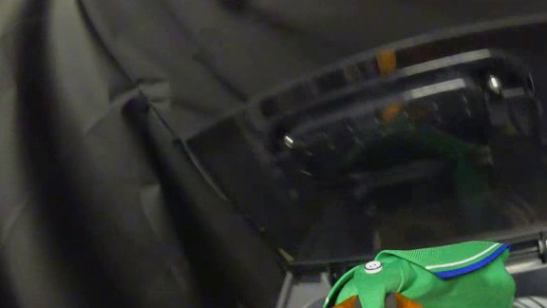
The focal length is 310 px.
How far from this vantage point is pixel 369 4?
0.455 m

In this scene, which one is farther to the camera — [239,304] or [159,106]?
[239,304]

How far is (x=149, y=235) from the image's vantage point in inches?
25.83

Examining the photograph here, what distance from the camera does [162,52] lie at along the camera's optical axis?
2.217 ft

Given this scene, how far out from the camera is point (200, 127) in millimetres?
737

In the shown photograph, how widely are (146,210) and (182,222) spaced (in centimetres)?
11.3

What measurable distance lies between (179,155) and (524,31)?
781 mm

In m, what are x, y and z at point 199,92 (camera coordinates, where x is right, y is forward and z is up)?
(-0.188, 0.723, 0.167)

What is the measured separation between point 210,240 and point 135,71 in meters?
0.525

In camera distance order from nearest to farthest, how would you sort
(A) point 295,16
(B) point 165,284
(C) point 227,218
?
(A) point 295,16
(B) point 165,284
(C) point 227,218

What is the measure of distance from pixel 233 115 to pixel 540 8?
0.707 meters

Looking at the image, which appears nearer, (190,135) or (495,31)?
(495,31)

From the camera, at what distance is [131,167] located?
2.138ft

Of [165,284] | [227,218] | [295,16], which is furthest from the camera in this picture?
[227,218]

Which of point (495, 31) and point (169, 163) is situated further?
point (169, 163)

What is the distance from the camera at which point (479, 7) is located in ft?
1.197

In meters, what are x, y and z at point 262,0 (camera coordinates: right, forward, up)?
(-0.047, 0.537, 0.342)

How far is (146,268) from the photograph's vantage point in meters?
0.627

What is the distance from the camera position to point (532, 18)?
32.4cm

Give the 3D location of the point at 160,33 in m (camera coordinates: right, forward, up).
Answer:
(-0.303, 0.662, 0.327)

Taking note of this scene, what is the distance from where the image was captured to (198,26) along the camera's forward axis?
643 mm

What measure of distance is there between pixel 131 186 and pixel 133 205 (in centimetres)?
4.7

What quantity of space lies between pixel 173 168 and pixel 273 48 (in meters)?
0.396
